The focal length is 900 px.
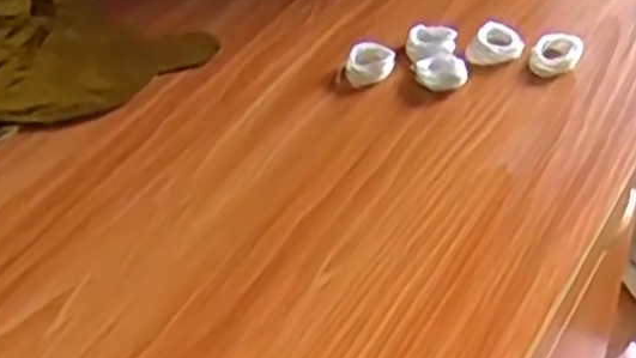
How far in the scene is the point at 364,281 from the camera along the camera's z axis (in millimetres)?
407

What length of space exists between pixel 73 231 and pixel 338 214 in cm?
13.1

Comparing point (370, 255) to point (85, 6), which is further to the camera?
point (85, 6)

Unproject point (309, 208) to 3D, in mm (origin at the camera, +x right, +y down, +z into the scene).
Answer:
(-4, 15, 451)

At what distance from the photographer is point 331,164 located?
18.66 inches

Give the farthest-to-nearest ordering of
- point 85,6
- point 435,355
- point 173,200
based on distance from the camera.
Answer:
point 85,6
point 173,200
point 435,355

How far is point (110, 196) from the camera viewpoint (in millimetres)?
471

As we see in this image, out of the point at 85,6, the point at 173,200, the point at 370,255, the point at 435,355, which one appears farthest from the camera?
the point at 85,6

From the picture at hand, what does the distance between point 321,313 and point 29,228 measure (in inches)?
6.32

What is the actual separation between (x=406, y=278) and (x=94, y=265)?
147mm

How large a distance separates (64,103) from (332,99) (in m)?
0.153

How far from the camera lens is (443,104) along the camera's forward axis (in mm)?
505

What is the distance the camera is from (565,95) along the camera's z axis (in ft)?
1.662

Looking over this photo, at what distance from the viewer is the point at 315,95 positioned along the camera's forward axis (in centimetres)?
52.0

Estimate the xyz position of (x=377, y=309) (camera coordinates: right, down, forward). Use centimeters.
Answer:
(2.6, 5.7, 39.6)

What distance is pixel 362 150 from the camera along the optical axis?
1.573 feet

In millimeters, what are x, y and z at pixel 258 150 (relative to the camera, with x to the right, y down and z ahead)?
(-32, -15, 487)

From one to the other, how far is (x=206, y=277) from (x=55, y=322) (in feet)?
0.224

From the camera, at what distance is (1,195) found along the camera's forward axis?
478 millimetres

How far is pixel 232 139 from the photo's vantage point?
1.626ft

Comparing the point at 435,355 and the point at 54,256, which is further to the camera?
the point at 54,256

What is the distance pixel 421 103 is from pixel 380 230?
0.108m

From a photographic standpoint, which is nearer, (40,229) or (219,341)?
(219,341)
